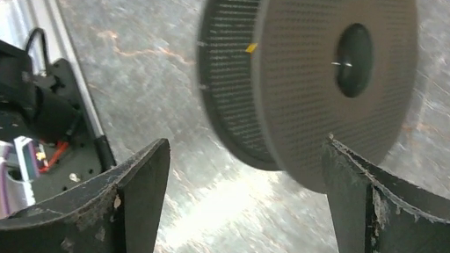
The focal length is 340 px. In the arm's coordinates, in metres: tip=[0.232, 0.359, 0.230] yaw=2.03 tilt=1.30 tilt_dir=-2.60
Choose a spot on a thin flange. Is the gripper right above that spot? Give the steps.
Thin flange: pixel (231, 4)
Going straight down, the gripper lands at: (305, 206)
Offset right in the picture ≈ -0.022 m
Offset up in the picture ≈ 0.119 m
Picture right, in the arm's axes = (cos(yaw), sin(yaw)) = (cos(2.03), sin(2.03)) = (-0.443, 0.896)
Picture up, in the arm's axes = (-sin(yaw), cos(yaw)) = (-0.896, -0.443)
Move = offset right * picture right + offset up * picture up = -0.022 * (-0.443, 0.896) + 0.119 * (-0.896, -0.443) = (-0.097, -0.072) m
Target = tip + move = (0.232, 0.359) + (-0.097, -0.072) = (0.135, 0.287) m
Distance to move = sqrt((-0.097)^2 + (-0.072)^2) = 0.121 m
Lined up (within 0.02 m)? 0.121 >= 0.02, so no
